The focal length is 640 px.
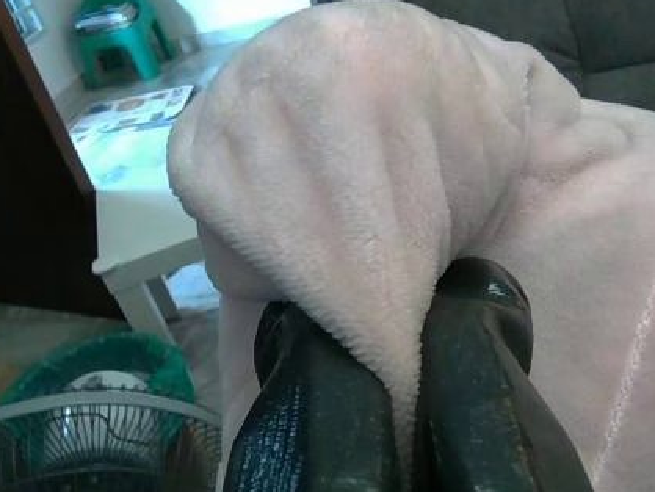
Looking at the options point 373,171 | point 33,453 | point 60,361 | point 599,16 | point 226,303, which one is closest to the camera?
point 373,171

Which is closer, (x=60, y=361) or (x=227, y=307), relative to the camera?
(x=227, y=307)

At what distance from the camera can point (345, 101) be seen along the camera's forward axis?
78mm

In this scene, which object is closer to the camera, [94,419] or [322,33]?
[322,33]

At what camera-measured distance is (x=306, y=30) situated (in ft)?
0.280

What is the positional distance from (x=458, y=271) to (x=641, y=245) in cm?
4.6

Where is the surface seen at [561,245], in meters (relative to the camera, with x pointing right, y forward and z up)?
(0.041, 0.110, 0.000)

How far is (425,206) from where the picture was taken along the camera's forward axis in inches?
3.02

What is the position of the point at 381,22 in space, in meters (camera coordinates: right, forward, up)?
(0.007, 0.087, 0.031)

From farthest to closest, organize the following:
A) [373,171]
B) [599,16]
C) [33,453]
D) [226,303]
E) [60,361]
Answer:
1. [60,361]
2. [599,16]
3. [33,453]
4. [226,303]
5. [373,171]

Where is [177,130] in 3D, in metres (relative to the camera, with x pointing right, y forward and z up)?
(-0.021, 0.090, 0.016)

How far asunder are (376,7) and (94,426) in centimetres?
45.1

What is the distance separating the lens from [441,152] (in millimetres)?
85

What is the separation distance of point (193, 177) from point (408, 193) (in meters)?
0.028

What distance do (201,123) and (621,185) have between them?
0.253 feet

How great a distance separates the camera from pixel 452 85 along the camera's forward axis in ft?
0.294

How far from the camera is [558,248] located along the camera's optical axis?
11.0cm

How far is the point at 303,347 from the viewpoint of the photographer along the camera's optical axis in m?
0.066

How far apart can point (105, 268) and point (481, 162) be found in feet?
3.214

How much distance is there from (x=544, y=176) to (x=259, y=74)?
5.7 centimetres

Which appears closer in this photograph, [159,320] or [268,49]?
[268,49]

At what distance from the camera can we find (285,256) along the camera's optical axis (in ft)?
0.236

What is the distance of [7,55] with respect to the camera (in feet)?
3.545
